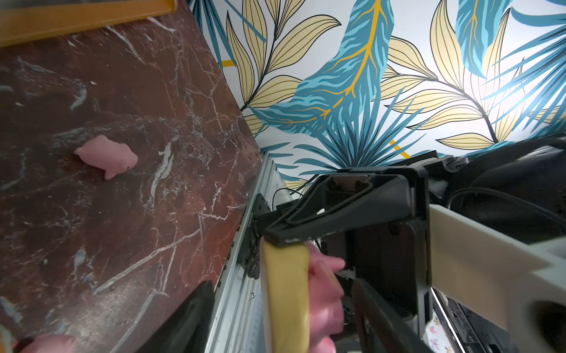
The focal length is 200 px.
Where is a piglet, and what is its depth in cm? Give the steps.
Location: (107, 156)
Edges: (97, 167), (117, 142)
Size in pixels = √((117 - 97)² + (167 - 142)²) = 32 px
Physical size ≈ 3.1 cm
Distance = focal length × physical size / size in pixels = 200 × 3.1 / 32 = 19.4 cm
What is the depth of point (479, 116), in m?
0.59
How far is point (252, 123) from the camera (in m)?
0.67
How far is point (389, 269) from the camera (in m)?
0.13
